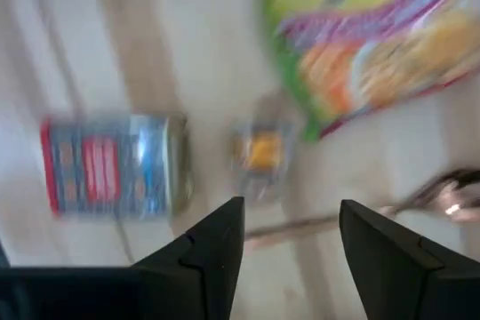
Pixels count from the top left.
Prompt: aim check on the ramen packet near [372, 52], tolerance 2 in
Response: no

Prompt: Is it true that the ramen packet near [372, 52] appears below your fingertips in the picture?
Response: no

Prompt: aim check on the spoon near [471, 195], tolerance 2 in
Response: no

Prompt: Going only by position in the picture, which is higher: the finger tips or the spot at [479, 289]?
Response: the finger tips

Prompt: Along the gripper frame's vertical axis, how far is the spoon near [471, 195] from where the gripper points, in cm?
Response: down 4.2 cm

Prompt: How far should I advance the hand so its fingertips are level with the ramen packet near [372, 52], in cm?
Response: approximately 9.2 cm

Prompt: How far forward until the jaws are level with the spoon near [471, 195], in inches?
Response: approximately 3.7 in

